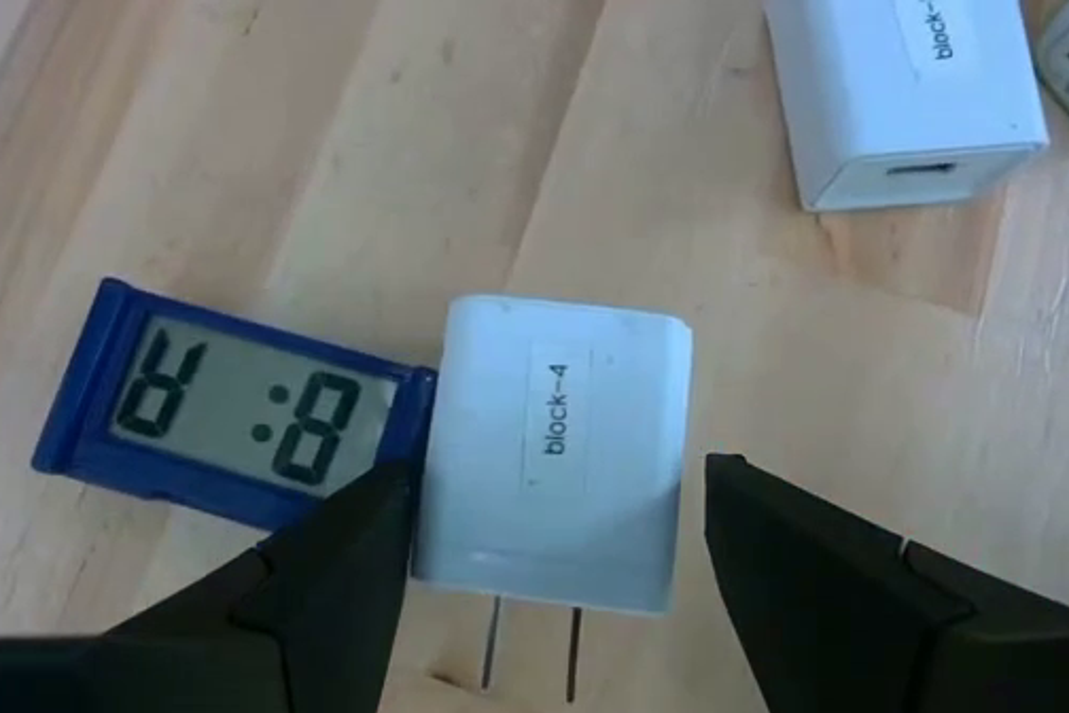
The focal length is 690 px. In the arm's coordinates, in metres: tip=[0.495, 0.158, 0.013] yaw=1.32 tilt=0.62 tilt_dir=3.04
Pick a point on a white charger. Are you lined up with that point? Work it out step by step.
White charger: at (908, 88)
Going straight down, the gripper lands at: (575, 492)
Gap right in the image ~ 0.056 m
Gap up in the image ~ 0.066 m
Image right, in the arm's axes = (cos(yaw), sin(yaw)) = (cos(1.32), sin(1.32)) = (0.248, 0.969)
Image up, in the arm's axes = (-sin(yaw), cos(yaw)) = (-0.969, 0.248)
Move = gap right * image right + gap up * image up = 0.056 * (0.248, 0.969) + 0.066 * (-0.969, 0.248) = (-0.050, 0.071) m
Target = tip + move = (0.495, 0.158) + (-0.050, 0.071) = (0.445, 0.229) m
Length of the move = sqrt((-0.050)**2 + 0.071**2) = 0.087 m
Lined up (within 0.02 m)? 0.087 >= 0.02, so no
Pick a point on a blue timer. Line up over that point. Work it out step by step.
Blue timer: at (221, 414)
Going straight down, the gripper lands at: (575, 492)
Gap right in the image ~ -0.062 m
Gap up in the image ~ 0.014 m
Image right, in the arm's axes = (cos(yaw), sin(yaw)) = (cos(1.32), sin(1.32)) = (0.248, 0.969)
Image up, in the arm's axes = (-sin(yaw), cos(yaw)) = (-0.969, 0.248)
Move = gap right * image right + gap up * image up = -0.062 * (0.248, 0.969) + 0.014 * (-0.969, 0.248) = (-0.029, -0.057) m
Target = tip + move = (0.495, 0.158) + (-0.029, -0.057) = (0.466, 0.101) m
Length of the move = sqrt((-0.029)**2 + (-0.057)**2) = 0.064 m
Lined up before the move (within 0.02 m)? 0.064 >= 0.02, so no
